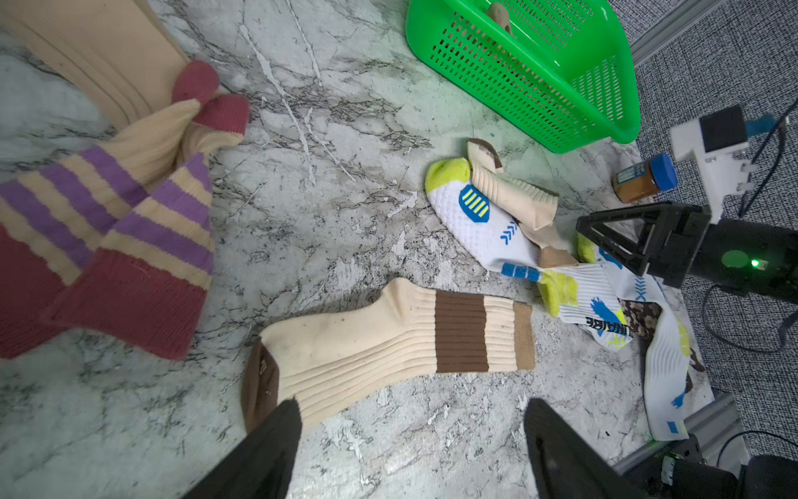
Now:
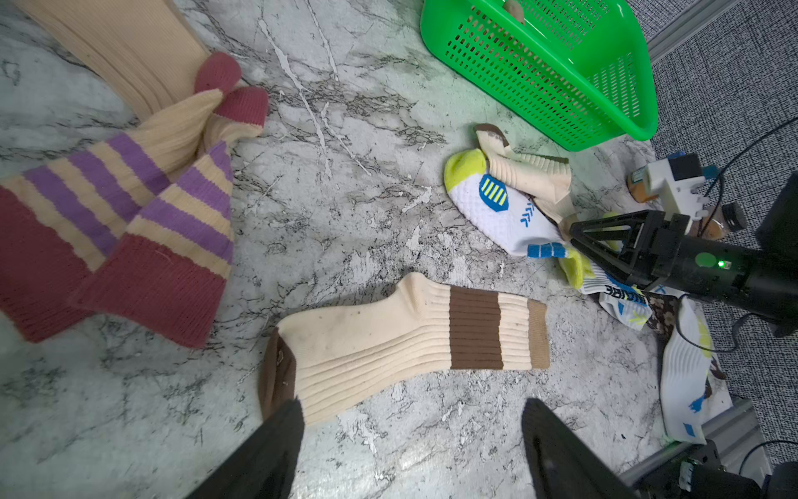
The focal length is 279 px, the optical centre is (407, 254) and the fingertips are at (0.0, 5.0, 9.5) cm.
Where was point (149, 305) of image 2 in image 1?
[126, 319]
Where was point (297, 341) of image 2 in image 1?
[280, 350]
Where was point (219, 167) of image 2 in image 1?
[196, 178]
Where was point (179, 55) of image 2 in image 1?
[156, 63]
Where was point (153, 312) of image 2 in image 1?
[130, 325]
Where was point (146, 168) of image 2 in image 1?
[122, 180]
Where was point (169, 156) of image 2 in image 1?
[146, 168]
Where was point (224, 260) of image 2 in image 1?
[204, 271]
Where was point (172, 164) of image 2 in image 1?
[149, 175]
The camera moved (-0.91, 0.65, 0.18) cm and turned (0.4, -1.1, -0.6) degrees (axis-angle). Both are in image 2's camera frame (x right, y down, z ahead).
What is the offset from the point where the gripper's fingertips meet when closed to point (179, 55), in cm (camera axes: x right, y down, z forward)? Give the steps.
In image 1: (156, 63)
Lens distortion: small
Without the rotation = (156, 63) rotated by (-0.4, 1.1, 0.6) degrees = (169, 66)
Disparity in y = 66 - 55 = 11 px
Pixels from centre = 66 - 254 = -188 px
Depth = (focal length * move down - pixels from centre * move ahead) / disparity = (279 * 0.65 - (-188) * 0.18) / 11 = (181.35 - (-33.84)) / 11 = 215.19 / 11 = 19.6 cm
Right of the camera: about -16.1 cm
Down from the camera: about -13.1 cm
Offset = (right, down, depth) - fingertips = (-16.1, -13.1, 19.6) - (0.0, 5.0, 9.5) = (-16.1, -18.1, 10.1) cm
Between the fingers? no
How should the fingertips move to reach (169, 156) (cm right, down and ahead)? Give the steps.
In image 1: (146, 168)
Lens distortion: small, but non-square pixels can throw off triangulation
Depth by eye: about 16.9 cm
Right of the camera: about -14.5 cm
Down from the camera: about -5.5 cm
Offset = (right, down, depth) - fingertips = (-14.5, -5.5, 16.9) - (0.0, 5.0, 9.5) = (-14.5, -10.5, 7.4) cm
Between the fingers? no
